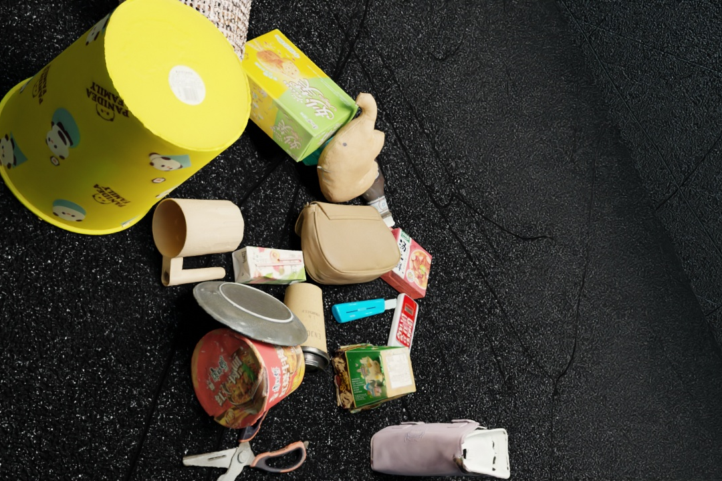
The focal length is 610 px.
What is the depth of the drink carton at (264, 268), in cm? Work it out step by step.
Edges: (232, 264), (304, 265)
Actual size across the view ≈ 11.6 cm
Size in the image = √((304 - 232)² + (265 - 264)²) = 72 px
Depth = focal length · actual size / size in the image = 610 · 11.6 / 72 = 98.3 cm
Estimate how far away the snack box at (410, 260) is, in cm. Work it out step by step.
Edges: (392, 228), (422, 297)
Actual size across the view ≈ 15.4 cm
Size in the image = √((422 - 392)² + (297 - 228)²) = 75 px
Depth = focal length · actual size / size in the image = 610 · 15.4 / 75 = 125.3 cm
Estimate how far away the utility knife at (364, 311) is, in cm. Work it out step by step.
Edges: (332, 314), (396, 305)
Actual size across the view ≈ 12.2 cm
Size in the image = √((396 - 332)² + (314 - 305)²) = 65 px
Depth = focal length · actual size / size in the image = 610 · 12.2 / 65 = 114.5 cm
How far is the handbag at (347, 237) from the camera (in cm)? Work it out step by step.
Edges: (301, 247), (398, 247)
Actual size across the view ≈ 17.5 cm
Size in the image = 398 - 301 = 97 px
Depth = focal length · actual size / size in the image = 610 · 17.5 / 97 = 110.1 cm
